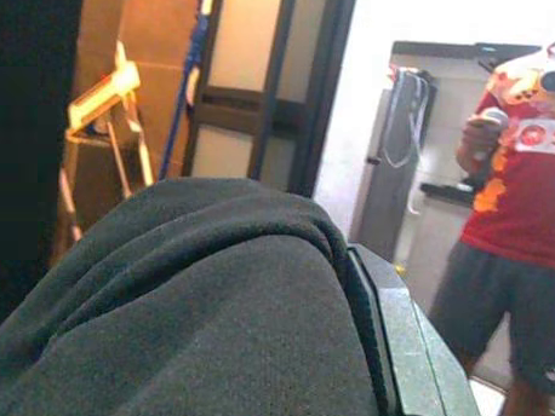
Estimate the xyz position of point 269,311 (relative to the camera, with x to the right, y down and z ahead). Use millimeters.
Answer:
(-1, 15, 73)

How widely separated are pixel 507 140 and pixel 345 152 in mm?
411

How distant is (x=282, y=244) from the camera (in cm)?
8.6

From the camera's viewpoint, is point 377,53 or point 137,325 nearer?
point 137,325

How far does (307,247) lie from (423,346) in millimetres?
25

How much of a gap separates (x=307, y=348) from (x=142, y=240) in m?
0.042

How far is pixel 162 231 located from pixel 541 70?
131.1 centimetres

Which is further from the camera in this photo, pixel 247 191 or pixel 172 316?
pixel 247 191

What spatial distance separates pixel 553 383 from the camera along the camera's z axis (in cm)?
119.6

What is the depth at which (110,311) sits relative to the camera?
8.3cm

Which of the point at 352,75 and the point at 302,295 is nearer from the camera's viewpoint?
the point at 302,295

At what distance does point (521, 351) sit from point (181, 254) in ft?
4.441

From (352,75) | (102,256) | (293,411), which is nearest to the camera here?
(293,411)

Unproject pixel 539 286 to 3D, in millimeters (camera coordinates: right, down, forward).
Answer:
(624, 186, 1179)

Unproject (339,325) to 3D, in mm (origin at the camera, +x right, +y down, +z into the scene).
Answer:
(9, 18, 75)

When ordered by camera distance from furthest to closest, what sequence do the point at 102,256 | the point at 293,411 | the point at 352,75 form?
1. the point at 352,75
2. the point at 102,256
3. the point at 293,411

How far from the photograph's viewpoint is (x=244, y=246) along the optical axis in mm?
85

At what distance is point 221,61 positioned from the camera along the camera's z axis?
1.146m

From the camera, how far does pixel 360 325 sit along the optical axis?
0.283 ft

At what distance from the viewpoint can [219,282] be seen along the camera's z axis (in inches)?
3.06

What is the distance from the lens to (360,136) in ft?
4.038

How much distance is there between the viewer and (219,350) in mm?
67
